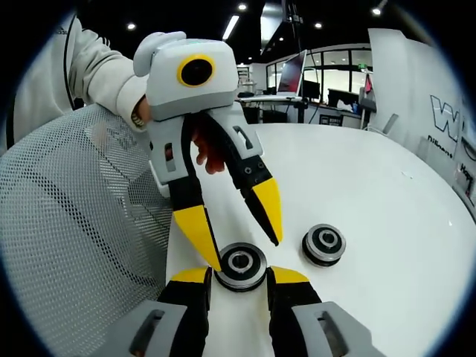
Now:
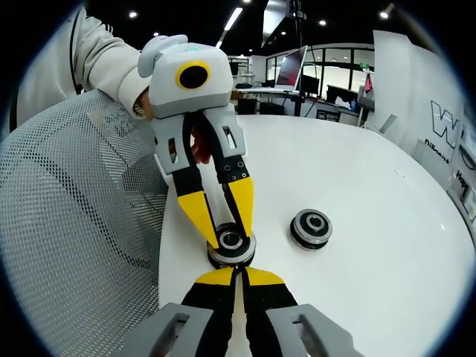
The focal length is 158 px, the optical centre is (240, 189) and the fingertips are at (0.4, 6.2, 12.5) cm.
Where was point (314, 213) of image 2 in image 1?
[327, 229]
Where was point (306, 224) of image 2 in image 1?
[319, 241]
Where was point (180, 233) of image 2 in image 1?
[182, 253]
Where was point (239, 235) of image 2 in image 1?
[250, 255]
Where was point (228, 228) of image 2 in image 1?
[237, 249]
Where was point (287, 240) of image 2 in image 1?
[299, 258]
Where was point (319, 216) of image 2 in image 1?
[332, 232]
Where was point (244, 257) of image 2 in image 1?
[256, 278]
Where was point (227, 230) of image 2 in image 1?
[236, 251]
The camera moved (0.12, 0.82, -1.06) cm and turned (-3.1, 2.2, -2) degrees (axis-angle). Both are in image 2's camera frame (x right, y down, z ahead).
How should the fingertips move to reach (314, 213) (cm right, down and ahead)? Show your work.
Same point in image 1: (327, 229)
Lens distortion: too large to triangulate
Depth by eye ≈ 14.6 cm
Right of the camera ≈ 7.5 cm
Down from the camera ≈ 2.4 cm
From the fingertips = (right, down, depth) − fingertips = (7.5, 2.4, 14.6) − (0.4, 6.2, 12.5) = (7.1, -3.8, 2.1) cm
Between the fingers? no
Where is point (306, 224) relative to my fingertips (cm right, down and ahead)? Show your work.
Same point in image 1: (319, 241)
Lens distortion: too large to triangulate
Depth by eye ≈ 13.6 cm
Right of the camera ≈ 6.2 cm
Down from the camera ≈ 3.2 cm
From the fingertips = (right, down, depth) − fingertips = (6.2, 3.2, 13.6) − (0.4, 6.2, 12.5) = (5.8, -3.0, 1.1) cm
Between the fingers? no
